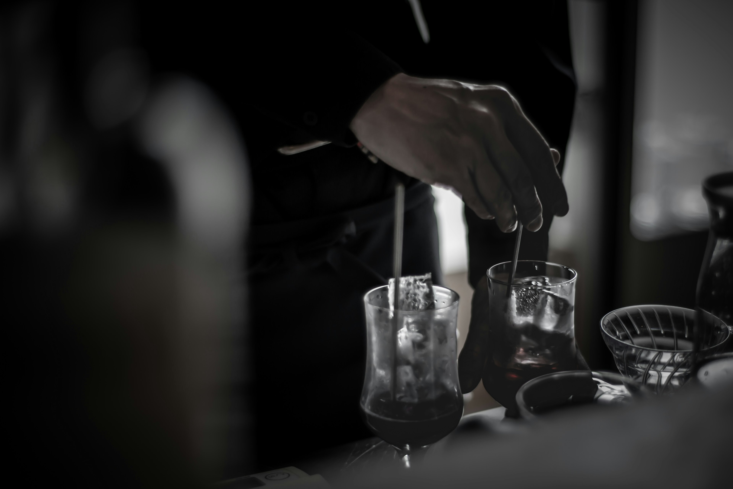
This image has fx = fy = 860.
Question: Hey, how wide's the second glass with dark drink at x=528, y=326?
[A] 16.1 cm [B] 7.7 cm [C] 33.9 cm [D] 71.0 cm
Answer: [B] 7.7 cm

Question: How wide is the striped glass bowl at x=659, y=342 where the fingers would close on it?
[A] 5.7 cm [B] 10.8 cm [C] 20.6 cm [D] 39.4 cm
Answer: [B] 10.8 cm

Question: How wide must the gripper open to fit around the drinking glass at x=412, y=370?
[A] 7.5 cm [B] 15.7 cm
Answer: [A] 7.5 cm

